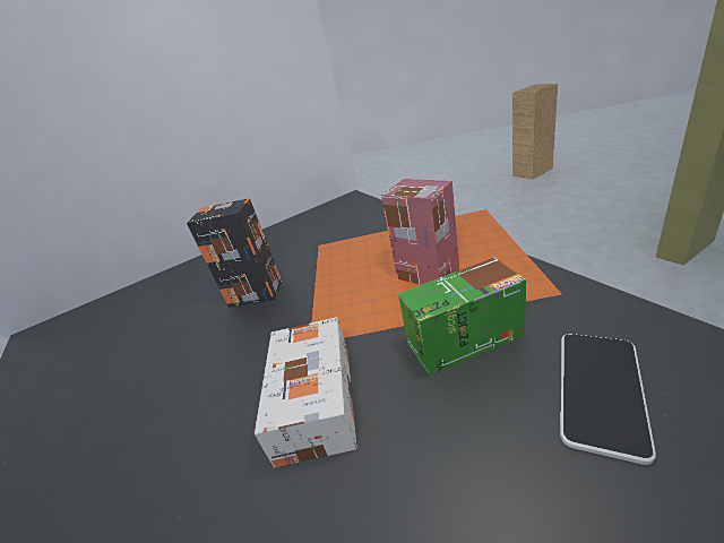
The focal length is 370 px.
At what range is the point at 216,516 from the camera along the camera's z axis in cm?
37.4

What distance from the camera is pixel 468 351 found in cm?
46.7

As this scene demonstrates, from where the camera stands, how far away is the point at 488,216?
2.568ft

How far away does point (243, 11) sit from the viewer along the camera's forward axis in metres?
0.795

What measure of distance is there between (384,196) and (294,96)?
50.1 centimetres

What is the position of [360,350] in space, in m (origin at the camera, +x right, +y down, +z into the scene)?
(-0.002, 0.111, 0.530)

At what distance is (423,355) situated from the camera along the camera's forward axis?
0.454m

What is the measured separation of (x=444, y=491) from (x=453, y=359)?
0.155m

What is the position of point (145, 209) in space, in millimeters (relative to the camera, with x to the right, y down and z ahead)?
(-483, -138, 833)

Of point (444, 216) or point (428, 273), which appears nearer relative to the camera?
point (444, 216)

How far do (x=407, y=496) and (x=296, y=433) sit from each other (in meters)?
0.122

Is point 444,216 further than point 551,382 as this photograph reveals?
Yes

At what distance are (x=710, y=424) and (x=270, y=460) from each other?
0.430m

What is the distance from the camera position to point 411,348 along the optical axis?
1.662 ft

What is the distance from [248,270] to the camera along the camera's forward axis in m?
0.651

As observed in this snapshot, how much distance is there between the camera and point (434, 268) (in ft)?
1.930

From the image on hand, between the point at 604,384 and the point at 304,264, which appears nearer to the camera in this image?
the point at 604,384
